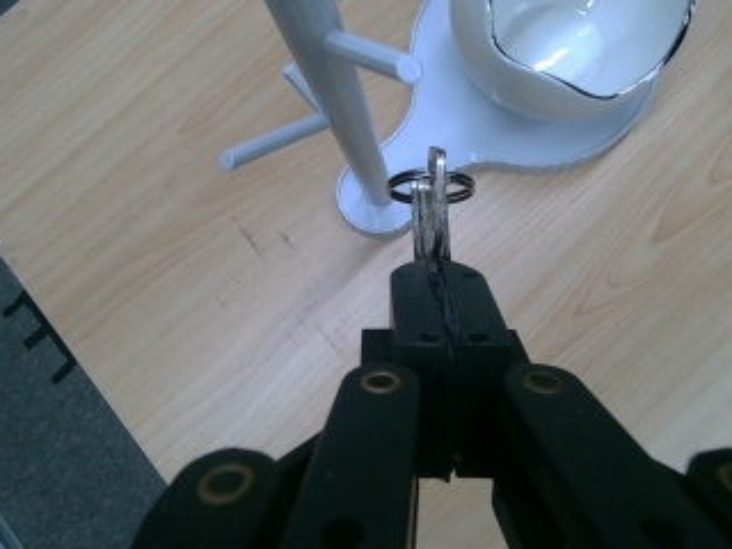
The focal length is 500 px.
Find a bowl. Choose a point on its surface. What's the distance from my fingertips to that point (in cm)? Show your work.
Where the fingertips would meet: at (424, 307), depth ≈ 11.4 cm
Bowl: at (561, 56), depth ≈ 33.7 cm
Forward = object depth - fingertip depth = 33.7 - 11.4 = 22.3 cm
Right of the fingertips ≈ 11.3 cm
Down from the fingertips ≈ -15.7 cm
Total distance = √(forward² + right² + down²) = √(22.3² + 11.3² + (-15.7)²) = 29.5 cm
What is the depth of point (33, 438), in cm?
99.4
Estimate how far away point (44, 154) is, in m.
0.37
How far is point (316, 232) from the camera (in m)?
0.35
